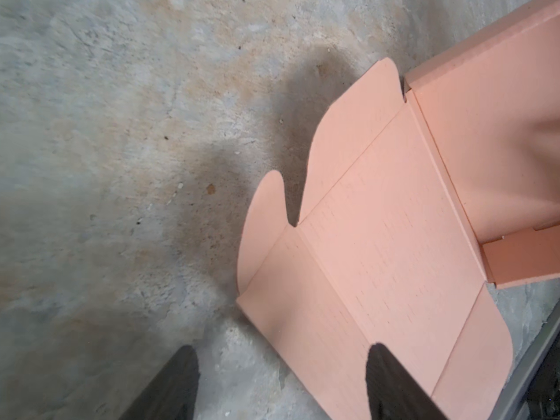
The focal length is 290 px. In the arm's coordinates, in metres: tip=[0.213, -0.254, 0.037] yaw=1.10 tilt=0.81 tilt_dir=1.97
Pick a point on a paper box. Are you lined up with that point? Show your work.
Paper box: at (447, 200)
Where the gripper would land if lowered vertically: (233, 332)
Offset right in the picture ~ 0.154 m
Offset up in the picture ~ 0.056 m
Picture right, in the arm's axes = (cos(yaw), sin(yaw)) = (cos(1.10), sin(1.10)) = (0.454, 0.891)
Picture up, in the arm's axes = (-sin(yaw), cos(yaw)) = (-0.891, 0.454)
Move = offset right * picture right + offset up * picture up = 0.154 * (0.454, 0.891) + 0.056 * (-0.891, 0.454) = (0.020, 0.163) m
Target = tip + move = (0.213, -0.254) + (0.020, 0.163) = (0.233, -0.091) m
Length of the move = sqrt(0.020**2 + 0.163**2) = 0.164 m
Lined up (within 0.02 m)? 0.164 >= 0.02, so no
